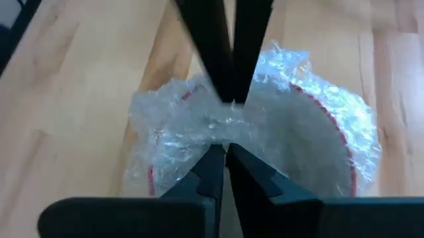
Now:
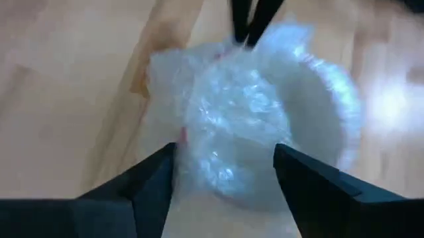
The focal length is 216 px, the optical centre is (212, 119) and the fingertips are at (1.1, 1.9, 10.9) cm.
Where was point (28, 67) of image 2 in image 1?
[44, 130]
